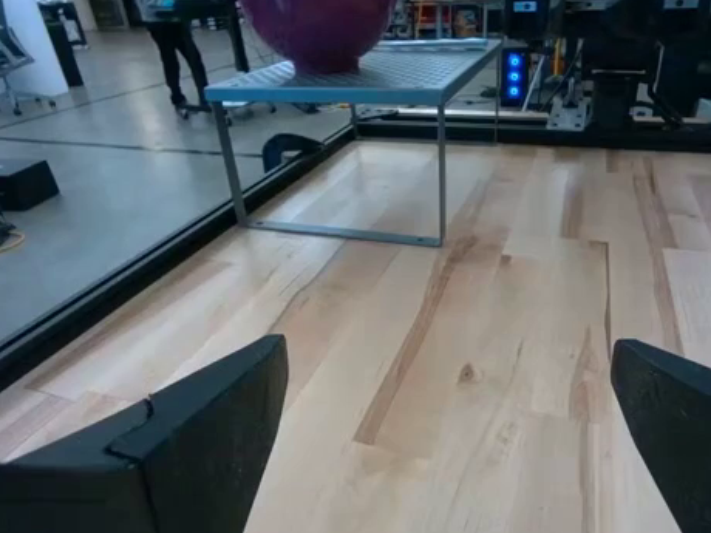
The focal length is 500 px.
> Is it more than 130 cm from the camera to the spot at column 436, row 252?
No.
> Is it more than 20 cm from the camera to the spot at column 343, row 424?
Yes.
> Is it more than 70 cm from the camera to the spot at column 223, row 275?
No.
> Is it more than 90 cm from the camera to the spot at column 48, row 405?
No.
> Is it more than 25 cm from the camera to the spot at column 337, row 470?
Yes.
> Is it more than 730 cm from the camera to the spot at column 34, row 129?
No.
